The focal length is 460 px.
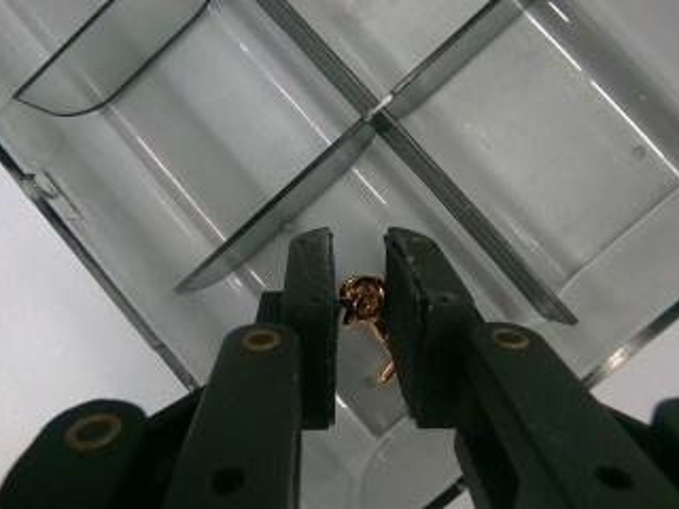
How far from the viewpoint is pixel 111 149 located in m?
0.13

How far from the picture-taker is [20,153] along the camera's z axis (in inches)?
3.45

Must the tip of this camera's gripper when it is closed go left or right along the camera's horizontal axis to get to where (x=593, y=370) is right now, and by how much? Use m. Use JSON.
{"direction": "right", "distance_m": 0.029}

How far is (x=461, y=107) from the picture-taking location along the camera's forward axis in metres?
0.12

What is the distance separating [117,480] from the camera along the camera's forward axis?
49mm

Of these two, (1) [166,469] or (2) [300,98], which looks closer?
(1) [166,469]

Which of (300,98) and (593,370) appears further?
(300,98)

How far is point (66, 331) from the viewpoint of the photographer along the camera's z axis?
0.430 ft

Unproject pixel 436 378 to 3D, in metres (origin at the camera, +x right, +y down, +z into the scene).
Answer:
(0.016, 0.020, 0.075)

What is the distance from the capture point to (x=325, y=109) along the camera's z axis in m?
0.12

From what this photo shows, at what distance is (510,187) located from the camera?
0.12 m

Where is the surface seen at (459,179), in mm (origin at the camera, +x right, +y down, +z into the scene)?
(30, -19, 116)

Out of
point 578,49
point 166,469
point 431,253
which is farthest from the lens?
point 578,49

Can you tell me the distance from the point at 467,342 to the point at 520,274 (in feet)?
0.15

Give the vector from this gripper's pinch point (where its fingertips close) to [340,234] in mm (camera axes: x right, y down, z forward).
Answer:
(-7, -12, 7)

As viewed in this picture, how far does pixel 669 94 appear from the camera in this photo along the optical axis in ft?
0.37

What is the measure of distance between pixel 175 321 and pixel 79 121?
61mm

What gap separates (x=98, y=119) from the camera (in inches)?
4.94

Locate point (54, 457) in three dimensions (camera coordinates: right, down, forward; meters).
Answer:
(-0.032, 0.023, 0.051)

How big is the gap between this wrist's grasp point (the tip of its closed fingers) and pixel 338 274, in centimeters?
1.0

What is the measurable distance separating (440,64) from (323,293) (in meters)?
0.07

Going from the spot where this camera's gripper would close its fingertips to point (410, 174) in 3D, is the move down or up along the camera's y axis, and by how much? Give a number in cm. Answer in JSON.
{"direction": "up", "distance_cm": 2.7}

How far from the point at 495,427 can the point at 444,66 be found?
0.283 feet

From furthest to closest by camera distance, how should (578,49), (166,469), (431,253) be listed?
(578,49)
(431,253)
(166,469)

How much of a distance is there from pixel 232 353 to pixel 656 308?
0.07m

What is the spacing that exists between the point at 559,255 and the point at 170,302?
10.2 cm
